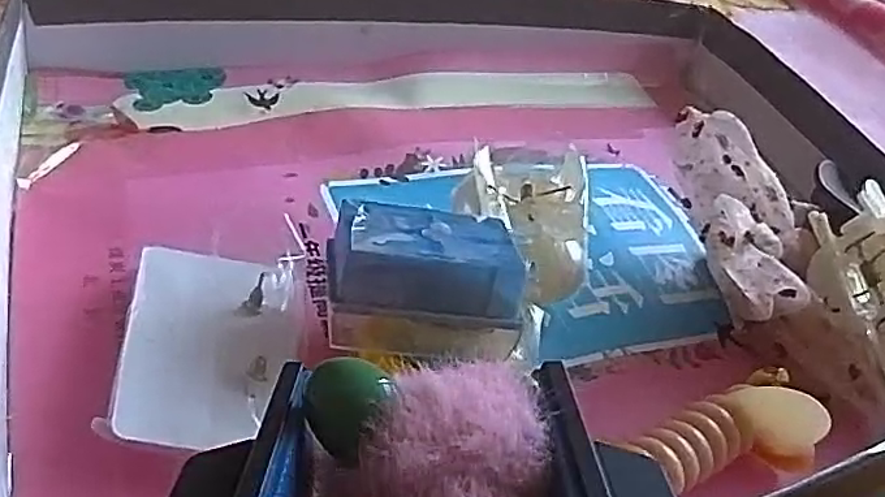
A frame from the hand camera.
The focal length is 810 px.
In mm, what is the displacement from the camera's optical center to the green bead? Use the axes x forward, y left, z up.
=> [107, 10, -28]
